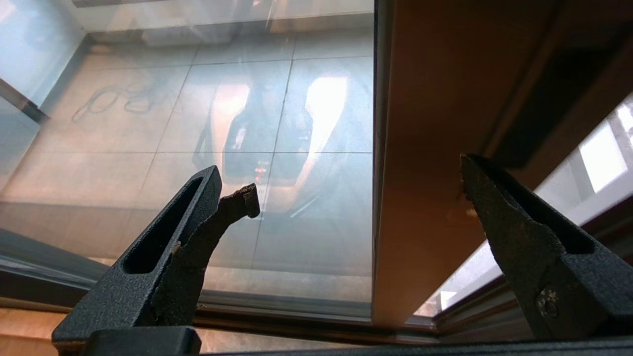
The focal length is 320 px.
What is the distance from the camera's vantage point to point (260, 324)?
1.137 metres

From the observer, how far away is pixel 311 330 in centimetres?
113.1

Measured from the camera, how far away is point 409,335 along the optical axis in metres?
1.142
